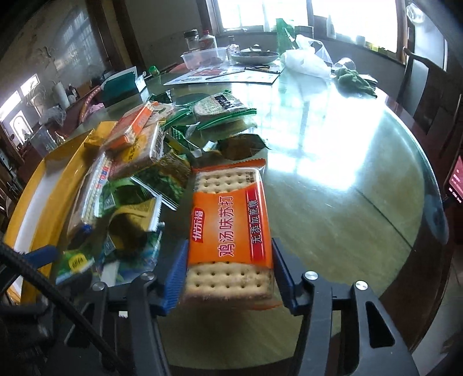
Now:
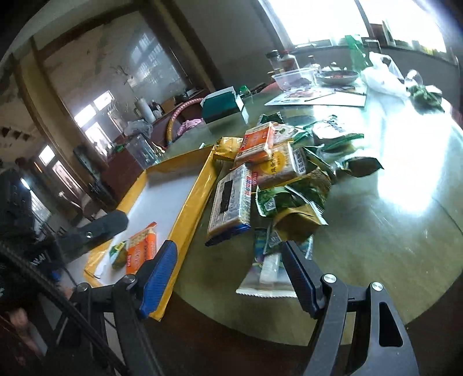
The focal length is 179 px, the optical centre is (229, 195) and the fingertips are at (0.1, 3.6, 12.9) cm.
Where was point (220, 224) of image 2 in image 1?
[73, 225]
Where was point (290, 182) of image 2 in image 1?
[140, 171]
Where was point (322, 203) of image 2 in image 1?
[176, 195]
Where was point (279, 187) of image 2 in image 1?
[124, 179]
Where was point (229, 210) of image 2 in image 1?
[79, 208]
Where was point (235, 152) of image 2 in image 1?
[105, 138]
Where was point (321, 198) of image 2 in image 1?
[174, 189]
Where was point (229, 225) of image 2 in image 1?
[77, 226]
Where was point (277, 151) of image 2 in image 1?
[143, 134]
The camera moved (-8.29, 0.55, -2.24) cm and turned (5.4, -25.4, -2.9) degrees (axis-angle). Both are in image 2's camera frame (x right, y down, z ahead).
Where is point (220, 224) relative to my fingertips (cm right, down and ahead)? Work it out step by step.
In image 1: (73, 225)
Lens distortion: too large to triangulate
Depth by eye ≈ 20.4 cm
Right of the camera = (x − centre x) × depth ÷ focal length = (220 − 229) × 20.4 ÷ 179 = -1.0 cm
Down from the camera = (y − centre y) × depth ÷ focal length = (224 − 195) × 20.4 ÷ 179 = 3.3 cm
Offset = (right, down, depth) − fingertips = (-1.0, 3.3, 20.4) − (0.1, 3.6, 12.9) = (-1.1, -0.3, 7.5) cm
Is that point where the fingertips would close? no
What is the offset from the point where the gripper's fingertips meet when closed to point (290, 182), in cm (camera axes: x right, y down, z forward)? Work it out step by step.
In image 1: (140, 171)
Lens distortion: too large to triangulate
Depth by eye ≈ 20.3 cm
Right of the camera ≈ 7.3 cm
Down from the camera ≈ -1.6 cm
Offset = (right, down, depth) − fingertips = (7.3, -1.6, 20.3) − (0.1, 3.6, 12.9) = (7.2, -5.2, 7.4) cm
Is that point where the fingertips would close? no
